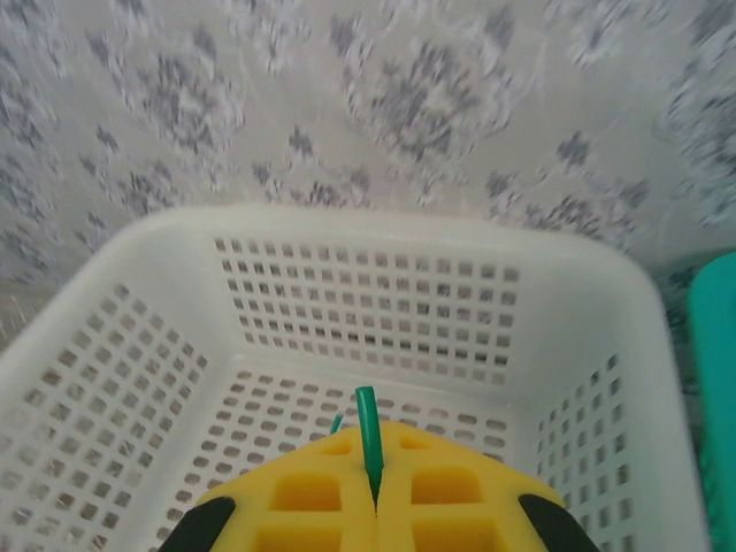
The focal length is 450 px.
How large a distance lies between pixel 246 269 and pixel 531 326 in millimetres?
155

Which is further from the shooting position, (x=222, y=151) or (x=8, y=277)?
(x=8, y=277)

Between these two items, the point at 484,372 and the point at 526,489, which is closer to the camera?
the point at 526,489

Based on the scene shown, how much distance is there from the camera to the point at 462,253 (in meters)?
0.205

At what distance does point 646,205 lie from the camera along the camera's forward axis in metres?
0.180

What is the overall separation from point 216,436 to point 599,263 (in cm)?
22.5

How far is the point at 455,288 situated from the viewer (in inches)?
8.53

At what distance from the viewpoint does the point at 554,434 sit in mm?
198

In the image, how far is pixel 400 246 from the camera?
0.702 ft

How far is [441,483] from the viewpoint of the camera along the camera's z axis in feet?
0.238

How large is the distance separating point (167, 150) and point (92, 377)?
0.122m

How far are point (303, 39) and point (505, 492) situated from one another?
166mm

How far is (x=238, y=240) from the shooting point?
0.798 feet

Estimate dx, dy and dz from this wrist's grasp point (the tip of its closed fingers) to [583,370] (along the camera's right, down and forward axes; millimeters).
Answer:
(87, 3, 90)

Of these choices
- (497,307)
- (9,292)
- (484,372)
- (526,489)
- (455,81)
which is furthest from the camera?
(9,292)

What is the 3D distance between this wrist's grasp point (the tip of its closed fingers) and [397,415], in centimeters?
16.8

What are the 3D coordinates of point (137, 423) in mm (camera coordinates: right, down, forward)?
(-127, 81, 244)

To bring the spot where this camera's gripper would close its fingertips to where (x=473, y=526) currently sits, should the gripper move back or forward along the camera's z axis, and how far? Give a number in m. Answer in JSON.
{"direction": "back", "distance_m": 0.035}

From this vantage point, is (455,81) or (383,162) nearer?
(455,81)

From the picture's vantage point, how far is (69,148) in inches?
10.05

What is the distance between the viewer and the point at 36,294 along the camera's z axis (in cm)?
39.0

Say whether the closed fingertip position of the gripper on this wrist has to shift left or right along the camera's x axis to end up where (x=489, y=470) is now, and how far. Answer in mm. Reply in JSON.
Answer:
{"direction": "right", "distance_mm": 18}

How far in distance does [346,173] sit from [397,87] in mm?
51

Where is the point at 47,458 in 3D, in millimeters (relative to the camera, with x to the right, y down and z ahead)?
(-147, 83, 202)

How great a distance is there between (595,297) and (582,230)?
34mm

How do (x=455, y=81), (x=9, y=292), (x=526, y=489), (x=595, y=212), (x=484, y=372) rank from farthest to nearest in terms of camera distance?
1. (x=9, y=292)
2. (x=484, y=372)
3. (x=595, y=212)
4. (x=455, y=81)
5. (x=526, y=489)

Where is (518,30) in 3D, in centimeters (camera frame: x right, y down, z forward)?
(4.9, -8.1, 14.6)
